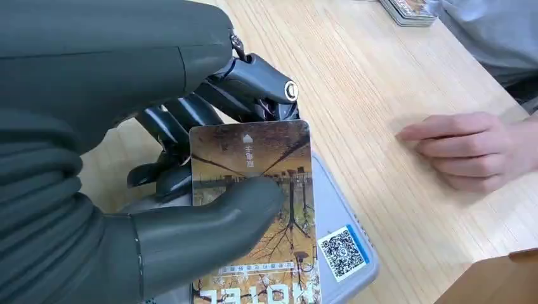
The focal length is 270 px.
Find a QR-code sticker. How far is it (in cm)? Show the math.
Pixel: (346, 254)
Opposite edges: (332, 233), (352, 272)
Apparent span = sqrt((352 - 332)^2 + (272 - 233)^2) = 44 px
Real span ≈ 2.1 cm
Depth = focal length * real span / apparent span = 270 * 2.1 / 44 = 12.9 cm
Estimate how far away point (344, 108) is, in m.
0.245
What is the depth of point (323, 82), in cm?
25.5
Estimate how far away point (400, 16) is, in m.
0.370
